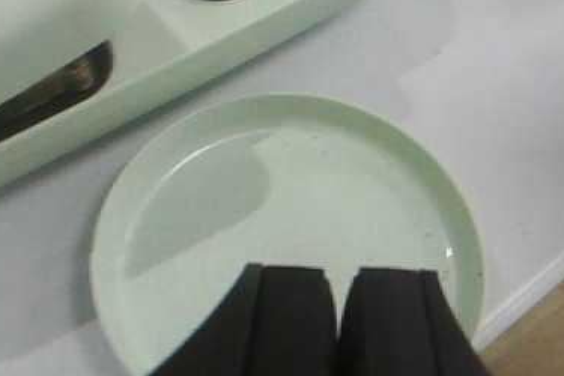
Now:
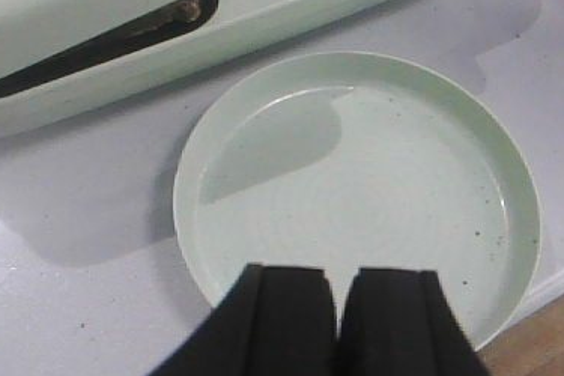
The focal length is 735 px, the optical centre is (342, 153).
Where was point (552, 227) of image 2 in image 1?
[492, 249]
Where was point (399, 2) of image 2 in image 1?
[311, 30]
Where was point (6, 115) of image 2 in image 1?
out of view
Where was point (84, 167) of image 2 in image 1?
out of view
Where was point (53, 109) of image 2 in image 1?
out of view
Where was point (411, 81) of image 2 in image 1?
[331, 116]
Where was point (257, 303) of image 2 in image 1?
on the gripper
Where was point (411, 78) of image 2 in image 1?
[331, 113]
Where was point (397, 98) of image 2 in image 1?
[320, 134]
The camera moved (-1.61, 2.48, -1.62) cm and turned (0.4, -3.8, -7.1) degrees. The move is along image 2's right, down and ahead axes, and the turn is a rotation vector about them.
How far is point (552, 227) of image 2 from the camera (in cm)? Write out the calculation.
Same point in image 1: (492, 249)
Lens distortion: small
With the camera's turn undone = (492, 249) rotated by (-0.4, 3.8, 7.1) degrees = (530, 277)
Disparity in y = 277 - 227 = 50 px
Pixels from centre = 277 - 153 = 124 px
Depth = (focal length × move down - pixels from centre × move ahead) / disparity = (735 × 2.48 - 124 × (-1.62)) / 50 = (1822.8 - (-200.88)) / 50 = 2023.68 / 50 = 40.5 cm
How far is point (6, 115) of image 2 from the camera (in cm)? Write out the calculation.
Same point in image 1: out of view, so can't triangulate
Estimated depth ≈ 33.4 cm
